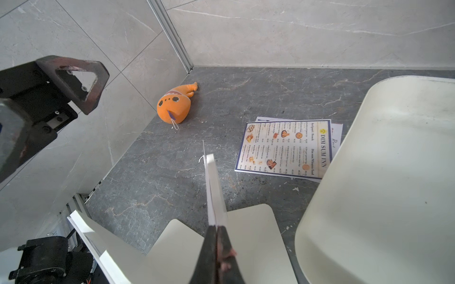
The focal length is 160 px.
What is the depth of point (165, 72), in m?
0.77
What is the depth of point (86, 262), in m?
0.40
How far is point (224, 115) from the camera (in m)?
0.52
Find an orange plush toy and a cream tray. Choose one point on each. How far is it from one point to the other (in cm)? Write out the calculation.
Orange plush toy: pixel (175, 105), depth: about 52.3 cm
Cream tray: pixel (381, 172), depth: about 28.1 cm
Gap across the image: about 46.2 cm
Depth gap = 52.3 - 28.1 = 24.2 cm
Distance = sqrt(gap across the image^2 + depth gap^2) = sqrt(46.2^2 + 24.2^2) = 52.2 cm
